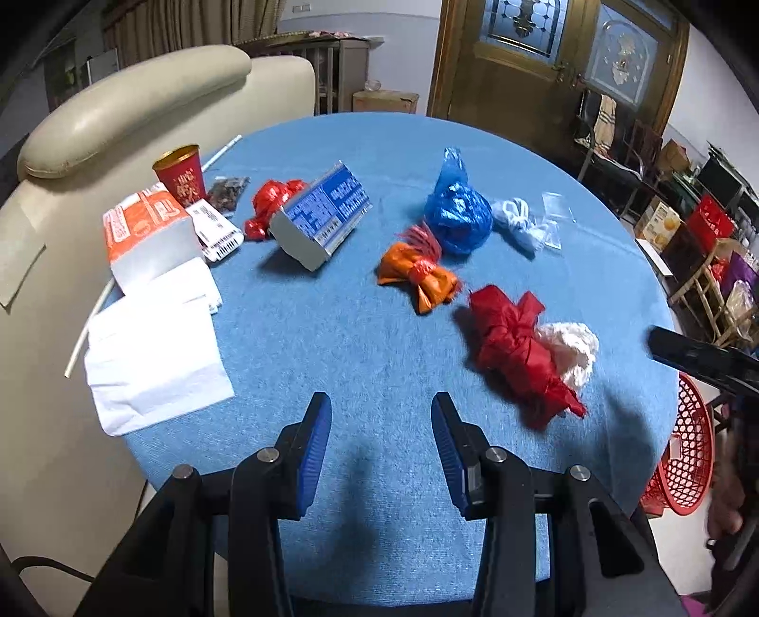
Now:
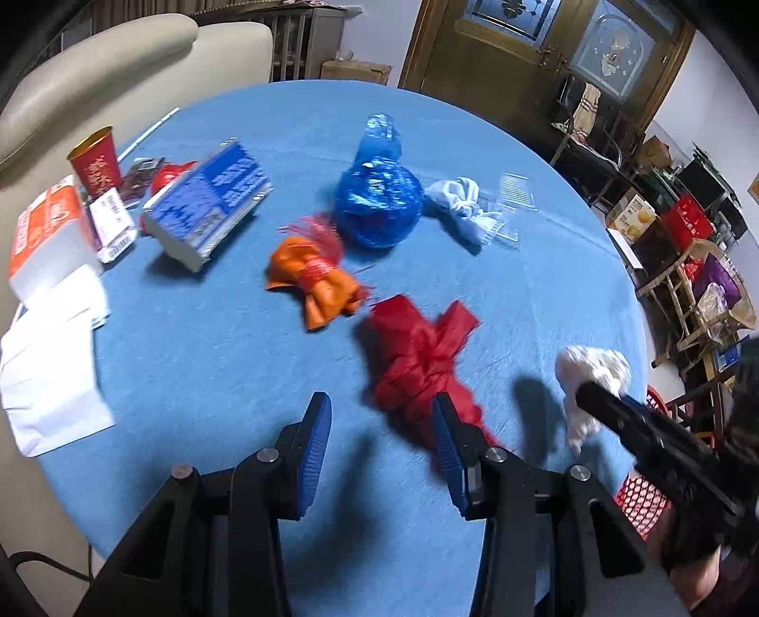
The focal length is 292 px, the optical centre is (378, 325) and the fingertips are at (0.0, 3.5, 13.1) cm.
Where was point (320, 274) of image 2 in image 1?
[428, 270]
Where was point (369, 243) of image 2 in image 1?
[456, 249]
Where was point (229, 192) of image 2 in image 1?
[343, 205]
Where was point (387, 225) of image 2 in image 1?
[470, 235]
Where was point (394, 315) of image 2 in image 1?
[487, 299]
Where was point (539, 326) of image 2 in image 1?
[586, 315]
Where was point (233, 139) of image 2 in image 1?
[340, 163]
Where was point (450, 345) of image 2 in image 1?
[529, 319]
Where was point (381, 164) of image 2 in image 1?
[460, 187]
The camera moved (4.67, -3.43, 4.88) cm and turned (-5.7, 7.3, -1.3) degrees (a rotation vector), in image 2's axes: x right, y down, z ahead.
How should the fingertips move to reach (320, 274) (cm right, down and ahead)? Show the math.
Match in image 1: (428, 270)
Lens distortion: small
With the camera's turn undone = (428, 270) rotated by (5.7, -7.3, 1.3) degrees = (393, 241)
Parallax in x = 393 − 320 = 73 px
Pixels from centre = 393 − 378 = 15 px
Depth = (focal length × move right − pixels from centre × move ahead) / parallax = (292 × 4.67 − 15 × 4.88) / 73 = (1363.64 − 73.2) / 73 = 1290.44 / 73 = 17.7 cm
Right of the camera = (x − centre x) × depth / focal length = (320 − 378) × 17.7 / 292 = -3.5 cm
Down from the camera = (y − centre y) × depth / focal length = (274 − 325) × 17.7 / 292 = -3.1 cm
Offset = (right, down, depth) − fingertips = (-3.5, -3.1, 17.7) − (0.0, 3.5, 13.1) = (-3.5, -6.6, 4.6) cm
Between the fingers? no
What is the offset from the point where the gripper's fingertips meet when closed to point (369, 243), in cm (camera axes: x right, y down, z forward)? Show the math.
Match in image 1: (456, 249)
Lens distortion: too large to triangulate
Depth ≈ 20.7 cm
Right of the camera ≈ -0.7 cm
Down from the camera ≈ -6.0 cm
Offset = (right, down, depth) − fingertips = (-0.7, -6.0, 20.7) − (0.0, 3.5, 13.1) = (-0.7, -9.5, 7.6) cm
Between the fingers? no
